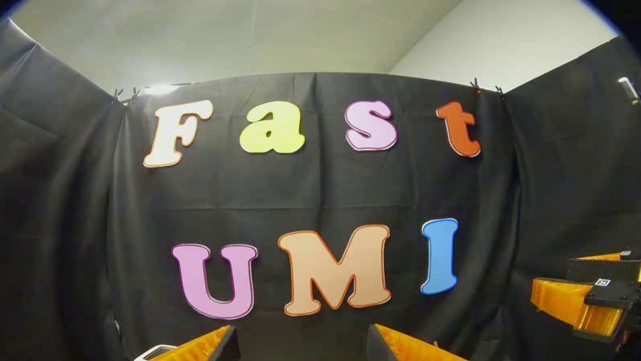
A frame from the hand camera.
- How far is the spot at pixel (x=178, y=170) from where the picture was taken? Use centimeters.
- about 80.9 centimeters
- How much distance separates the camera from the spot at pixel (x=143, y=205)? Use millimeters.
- about 768 millimeters
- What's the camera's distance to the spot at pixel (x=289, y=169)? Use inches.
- about 32.0 inches
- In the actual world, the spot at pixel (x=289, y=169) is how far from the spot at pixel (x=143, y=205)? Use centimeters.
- about 55.5 centimeters
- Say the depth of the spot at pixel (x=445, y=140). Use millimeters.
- about 846 millimeters
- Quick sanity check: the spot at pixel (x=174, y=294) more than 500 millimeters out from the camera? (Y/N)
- Y
